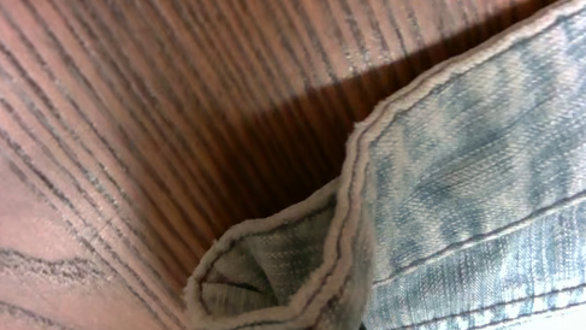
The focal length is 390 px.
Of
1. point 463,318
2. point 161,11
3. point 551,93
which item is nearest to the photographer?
point 161,11

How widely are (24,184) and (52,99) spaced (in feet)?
0.060

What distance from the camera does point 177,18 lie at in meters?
0.069

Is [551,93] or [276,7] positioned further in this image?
[551,93]

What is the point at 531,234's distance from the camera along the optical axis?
0.108m

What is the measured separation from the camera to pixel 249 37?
7.2 centimetres

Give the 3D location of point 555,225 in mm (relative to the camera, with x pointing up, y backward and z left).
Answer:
(-17, -107, -75)

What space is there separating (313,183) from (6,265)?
66mm

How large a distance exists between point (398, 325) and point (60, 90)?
0.326ft

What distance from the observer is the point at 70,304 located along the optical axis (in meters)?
0.087

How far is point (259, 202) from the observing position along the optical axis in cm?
8.6

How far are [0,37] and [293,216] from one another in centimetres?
6.3

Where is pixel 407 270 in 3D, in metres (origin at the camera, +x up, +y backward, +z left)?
(-0.029, -0.104, -0.031)

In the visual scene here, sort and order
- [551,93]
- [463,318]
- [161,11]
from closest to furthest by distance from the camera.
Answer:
1. [161,11]
2. [551,93]
3. [463,318]

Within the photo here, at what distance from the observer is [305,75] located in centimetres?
7.6

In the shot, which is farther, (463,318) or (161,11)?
(463,318)

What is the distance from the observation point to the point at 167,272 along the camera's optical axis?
0.287 feet

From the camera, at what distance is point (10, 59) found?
0.067 meters

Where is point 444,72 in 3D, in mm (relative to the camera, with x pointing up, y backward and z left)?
(20, -85, -33)

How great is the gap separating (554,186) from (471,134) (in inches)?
1.23

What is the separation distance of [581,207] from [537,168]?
2.1 centimetres

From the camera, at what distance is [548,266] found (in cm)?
11.3
